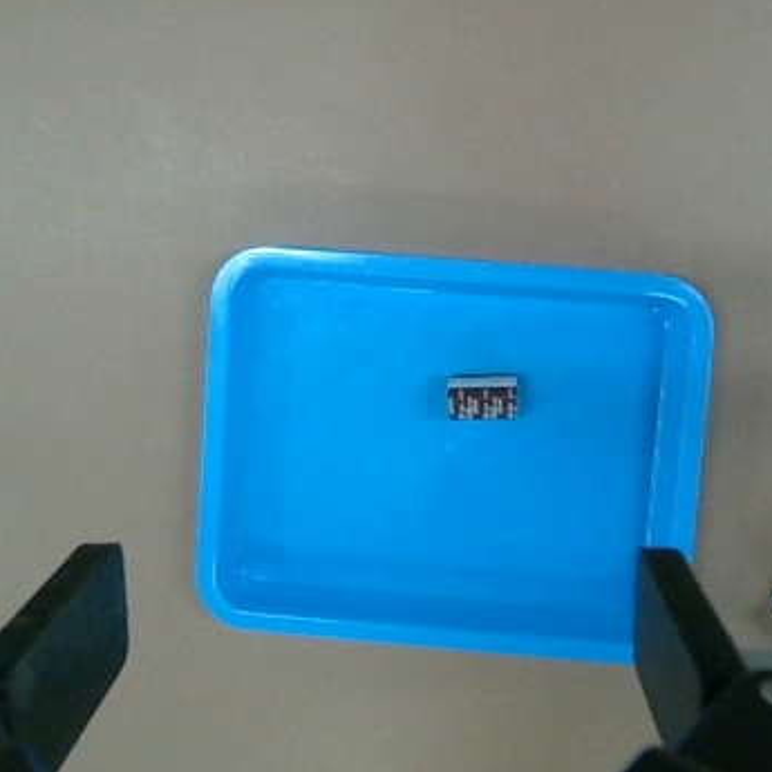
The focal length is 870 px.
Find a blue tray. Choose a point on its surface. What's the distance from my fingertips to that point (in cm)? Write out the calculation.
Where the fingertips would meet: at (380, 597), depth ≈ 16.4 cm
Blue tray: at (365, 515), depth ≈ 61.0 cm
Ahead = object depth − fingertip depth = 61.0 − 16.4 = 44.6 cm
Right of the fingertips ≈ -3.8 cm
Down from the fingertips ≈ 11.1 cm
Total distance = √(ahead² + right² + down²) = √(44.6² + (-3.8)² + 11.1²) = 46.1 cm
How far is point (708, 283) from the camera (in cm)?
59.9
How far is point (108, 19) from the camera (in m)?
0.60
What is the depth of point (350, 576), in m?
0.61
